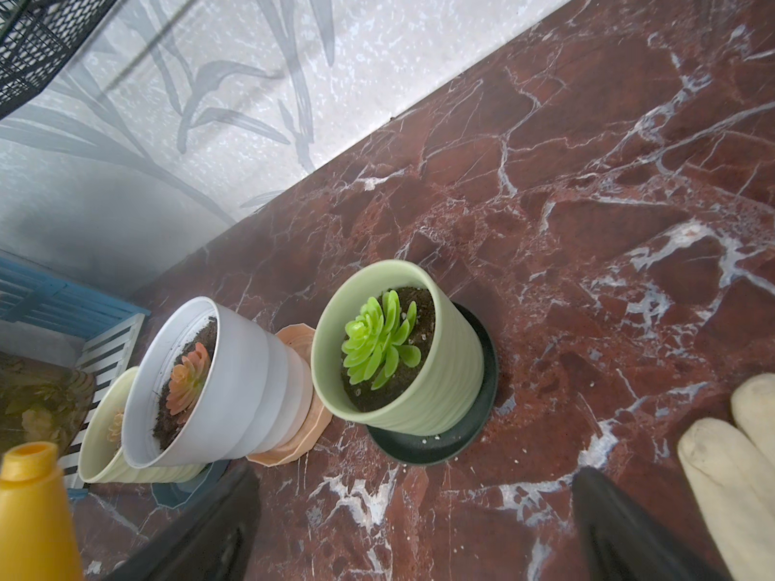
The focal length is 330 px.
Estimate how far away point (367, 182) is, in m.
0.452
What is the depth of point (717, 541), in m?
0.165
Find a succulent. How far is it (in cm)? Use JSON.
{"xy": [374, 347], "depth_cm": 21.7}
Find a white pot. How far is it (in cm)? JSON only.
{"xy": [252, 408], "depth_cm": 26.3}
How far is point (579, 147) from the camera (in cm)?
30.5
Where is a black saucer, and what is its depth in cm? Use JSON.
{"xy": [420, 451], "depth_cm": 25.6}
